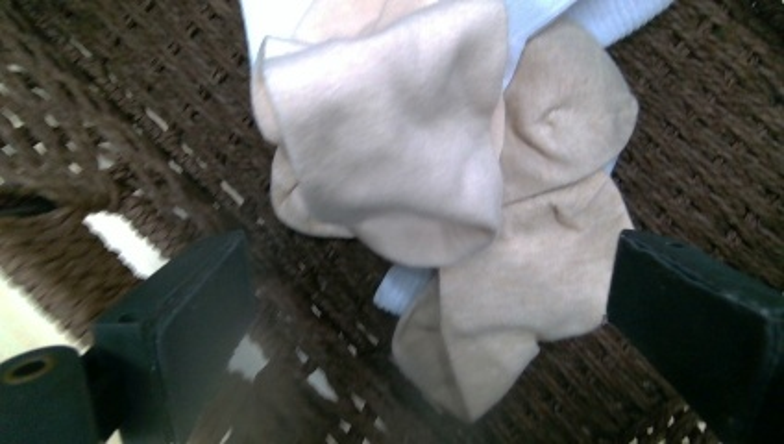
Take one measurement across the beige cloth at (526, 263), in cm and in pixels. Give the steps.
Physical span ≈ 15.7 cm
Edges: (457, 415), (616, 69)
Apparent span = √((616 - 457)² + (415 - 69)²) = 381 px
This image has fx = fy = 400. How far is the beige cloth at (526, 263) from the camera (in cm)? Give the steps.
Distance = focal length × physical span / apparent span = 400 × 15.7 / 381 = 16.5 cm
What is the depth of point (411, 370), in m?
0.182
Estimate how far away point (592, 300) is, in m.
0.161
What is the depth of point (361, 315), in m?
0.201
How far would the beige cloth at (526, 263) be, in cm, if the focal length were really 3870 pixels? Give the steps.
Distance = focal length × physical span / apparent span = 3870 × 15.7 / 381 = 159.5 cm
